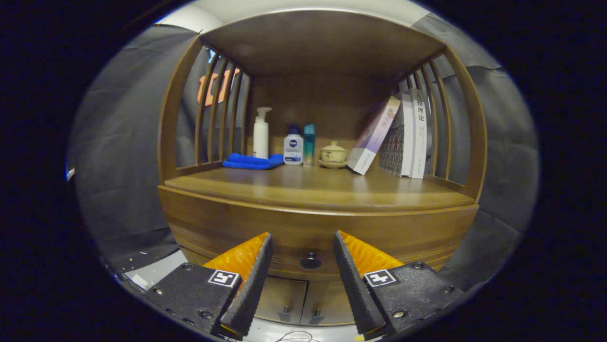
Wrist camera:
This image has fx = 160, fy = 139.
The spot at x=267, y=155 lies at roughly 466 millimetres from the camera.
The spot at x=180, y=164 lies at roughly 865 millimetres from the camera.
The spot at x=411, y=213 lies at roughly 158 millimetres from the camera.
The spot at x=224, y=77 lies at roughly 361 millimetres from the camera.
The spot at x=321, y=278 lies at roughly 174 millimetres from the camera.
